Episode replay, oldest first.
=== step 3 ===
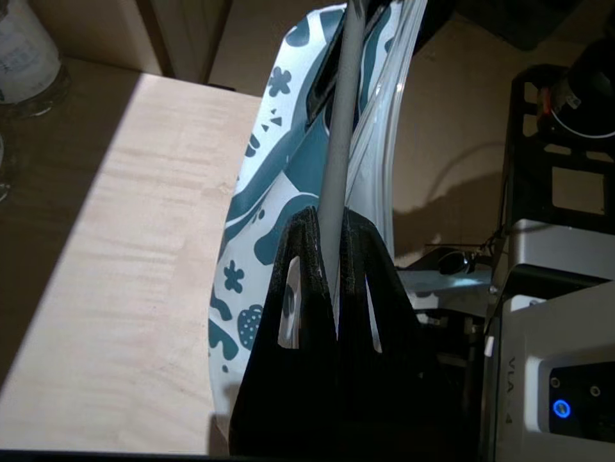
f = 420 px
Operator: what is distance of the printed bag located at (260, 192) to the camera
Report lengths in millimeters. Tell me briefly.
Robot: Looks like 183 millimetres.
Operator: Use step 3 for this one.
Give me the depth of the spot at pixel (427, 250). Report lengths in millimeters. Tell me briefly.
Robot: 1129 millimetres or so.
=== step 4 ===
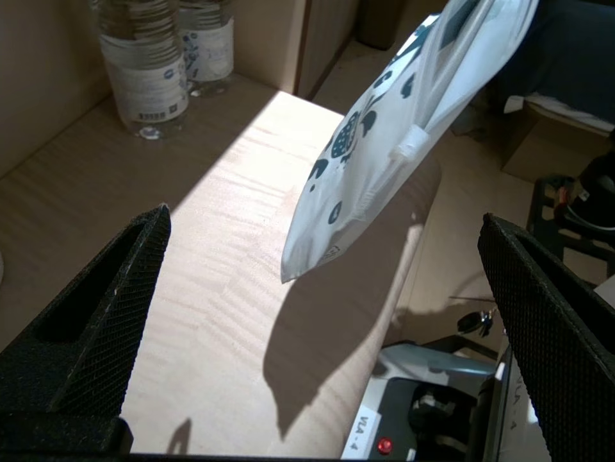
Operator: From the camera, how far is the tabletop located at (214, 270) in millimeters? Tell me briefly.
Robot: Looks like 334 millimetres.
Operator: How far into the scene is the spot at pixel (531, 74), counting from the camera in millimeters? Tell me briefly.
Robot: 1293 millimetres.
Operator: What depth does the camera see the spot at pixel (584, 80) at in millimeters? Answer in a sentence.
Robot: Its depth is about 1242 millimetres.
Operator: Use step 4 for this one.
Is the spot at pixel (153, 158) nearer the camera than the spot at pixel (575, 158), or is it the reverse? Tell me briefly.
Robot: The spot at pixel (153, 158), by the look of it.
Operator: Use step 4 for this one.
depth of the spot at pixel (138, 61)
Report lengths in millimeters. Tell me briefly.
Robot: Close to 338 millimetres.
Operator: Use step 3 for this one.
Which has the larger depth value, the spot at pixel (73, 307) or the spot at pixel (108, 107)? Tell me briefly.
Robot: Looks like the spot at pixel (108, 107).
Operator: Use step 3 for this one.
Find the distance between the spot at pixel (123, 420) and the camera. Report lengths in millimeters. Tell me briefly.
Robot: Estimated at 241 millimetres.
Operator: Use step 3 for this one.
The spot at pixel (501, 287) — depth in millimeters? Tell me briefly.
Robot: Somewhere near 454 millimetres.
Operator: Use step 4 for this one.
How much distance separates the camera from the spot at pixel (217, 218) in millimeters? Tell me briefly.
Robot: 365 millimetres, roughly.
